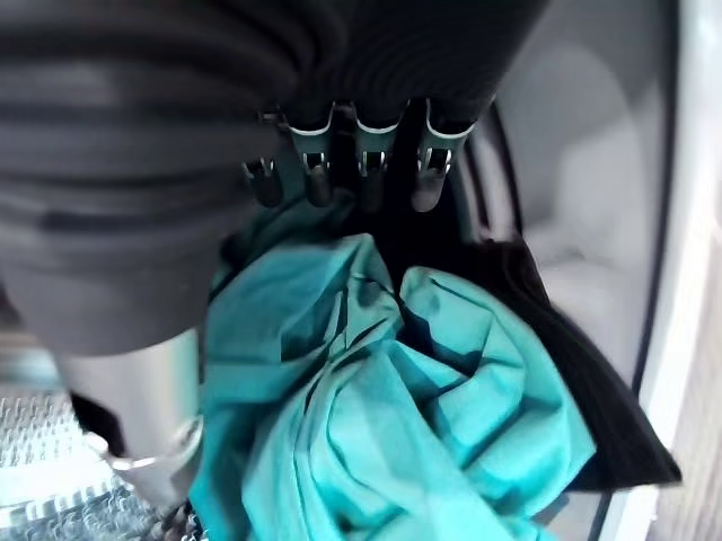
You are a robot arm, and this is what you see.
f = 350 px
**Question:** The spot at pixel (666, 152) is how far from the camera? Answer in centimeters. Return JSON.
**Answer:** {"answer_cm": 12.4}

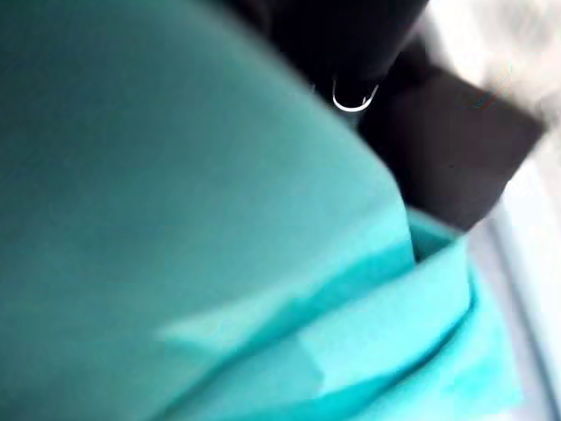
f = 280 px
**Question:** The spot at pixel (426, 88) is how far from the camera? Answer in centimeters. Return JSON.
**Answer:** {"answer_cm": 9.3}

